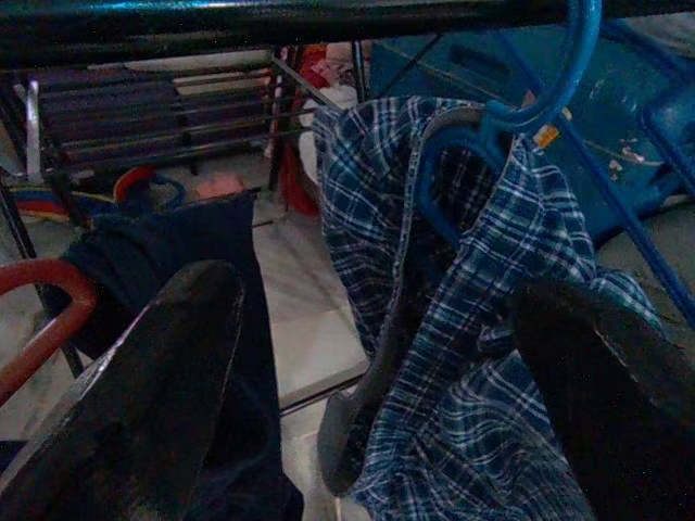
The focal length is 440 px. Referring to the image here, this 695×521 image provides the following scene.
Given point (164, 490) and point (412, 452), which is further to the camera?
point (412, 452)

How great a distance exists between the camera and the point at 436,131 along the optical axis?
8.74 inches

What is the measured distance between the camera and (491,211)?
0.651 ft

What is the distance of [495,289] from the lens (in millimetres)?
207

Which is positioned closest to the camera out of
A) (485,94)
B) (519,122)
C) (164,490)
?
(164,490)

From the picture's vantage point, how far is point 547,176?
201mm

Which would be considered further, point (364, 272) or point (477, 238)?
point (364, 272)

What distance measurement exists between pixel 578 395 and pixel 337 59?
47.35 inches

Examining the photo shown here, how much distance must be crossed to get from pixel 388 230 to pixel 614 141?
1.469 feet

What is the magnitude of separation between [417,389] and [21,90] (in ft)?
3.15

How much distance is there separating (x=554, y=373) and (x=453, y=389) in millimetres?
147

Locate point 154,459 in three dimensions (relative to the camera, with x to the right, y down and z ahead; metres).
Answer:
(-0.028, 0.028, 0.062)

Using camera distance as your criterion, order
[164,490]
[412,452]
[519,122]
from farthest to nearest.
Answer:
[412,452], [519,122], [164,490]

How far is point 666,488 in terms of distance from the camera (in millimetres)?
59

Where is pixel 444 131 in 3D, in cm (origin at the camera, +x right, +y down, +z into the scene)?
(4.6, -6.2, 22.0)

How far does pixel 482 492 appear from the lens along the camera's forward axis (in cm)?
22.3

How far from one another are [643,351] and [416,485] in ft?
0.71

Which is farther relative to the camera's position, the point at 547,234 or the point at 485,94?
the point at 485,94

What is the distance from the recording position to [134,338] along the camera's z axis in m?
0.07

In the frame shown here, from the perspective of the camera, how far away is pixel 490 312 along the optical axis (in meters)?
0.21

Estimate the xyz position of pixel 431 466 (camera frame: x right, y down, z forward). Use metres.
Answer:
(0.044, 0.115, 0.243)

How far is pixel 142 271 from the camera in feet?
0.70

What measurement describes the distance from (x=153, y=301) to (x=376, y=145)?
0.615ft
